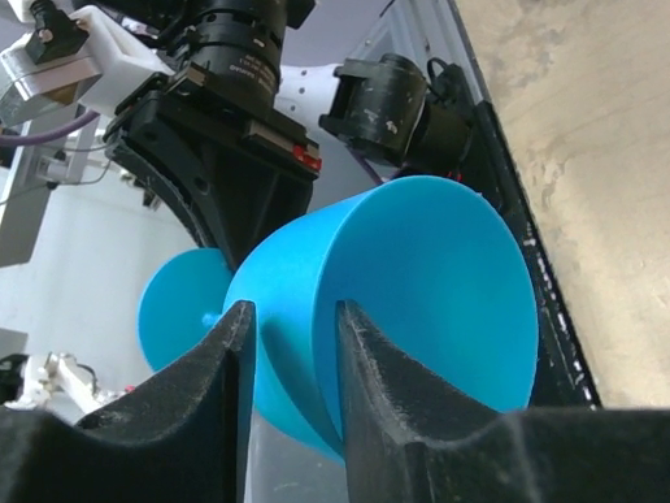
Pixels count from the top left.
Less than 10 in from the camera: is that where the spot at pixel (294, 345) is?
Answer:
yes
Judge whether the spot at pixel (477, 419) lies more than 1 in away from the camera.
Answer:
yes
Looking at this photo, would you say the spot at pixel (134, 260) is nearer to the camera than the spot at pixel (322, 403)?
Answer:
no
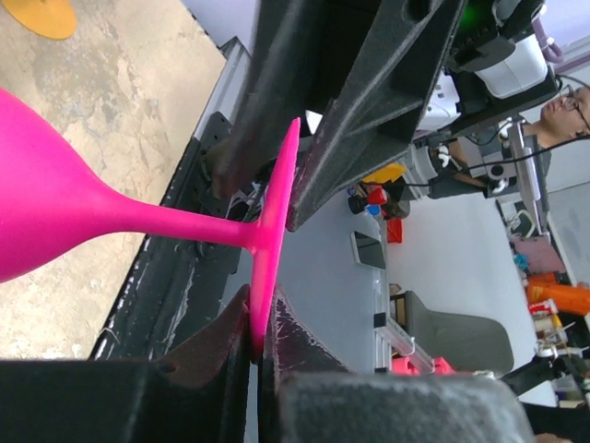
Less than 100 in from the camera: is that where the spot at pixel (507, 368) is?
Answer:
yes
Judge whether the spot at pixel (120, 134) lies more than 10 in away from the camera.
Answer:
yes
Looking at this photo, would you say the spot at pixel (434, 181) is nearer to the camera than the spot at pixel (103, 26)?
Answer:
no
